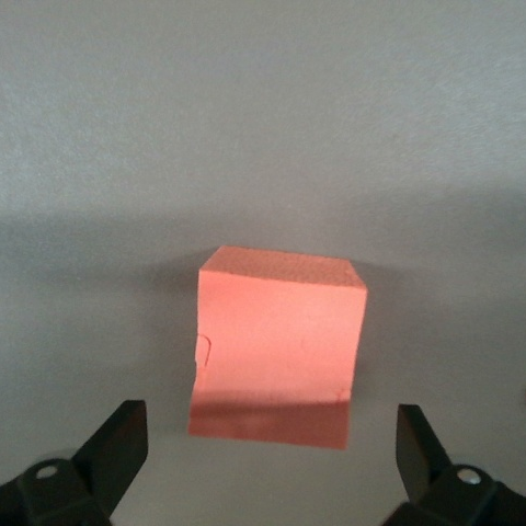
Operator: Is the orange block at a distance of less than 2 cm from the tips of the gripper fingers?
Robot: no
